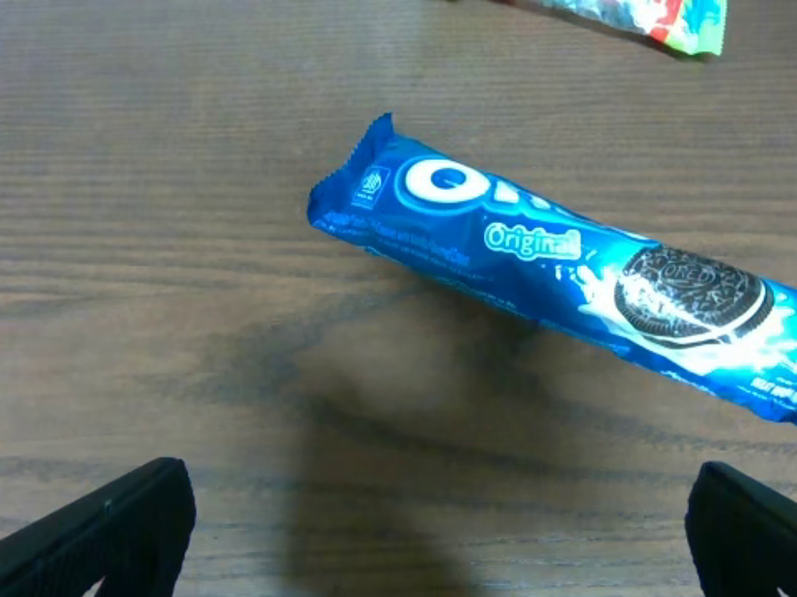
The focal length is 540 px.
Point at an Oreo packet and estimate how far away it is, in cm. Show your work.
Position in the image: (706, 323)
Edges: (565, 332), (610, 228)
Size in the image = √((610 - 565)² + (332 - 228)²) = 113 px
Physical size ≈ 3.7 cm
Depth = focal length × physical size / size in the image = 540 × 3.7 / 113 = 17.7 cm
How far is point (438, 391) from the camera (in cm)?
20.1
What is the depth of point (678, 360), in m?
0.171
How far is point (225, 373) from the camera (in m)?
0.205
